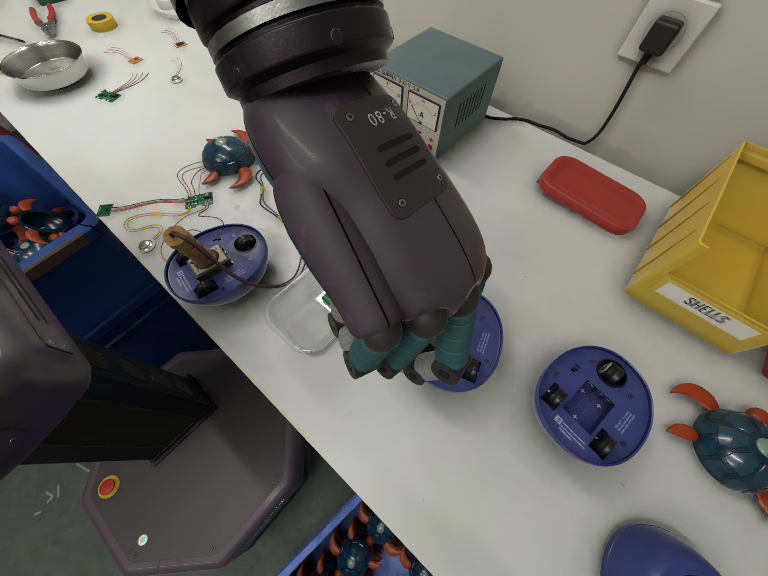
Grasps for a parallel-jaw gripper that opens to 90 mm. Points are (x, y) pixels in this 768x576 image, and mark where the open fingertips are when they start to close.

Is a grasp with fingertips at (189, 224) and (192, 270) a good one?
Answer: Yes

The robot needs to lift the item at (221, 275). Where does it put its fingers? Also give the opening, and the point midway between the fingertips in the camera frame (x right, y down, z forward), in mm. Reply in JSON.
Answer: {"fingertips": [[161, 261], [199, 226]], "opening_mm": 56, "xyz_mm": [-228, -50, 344]}

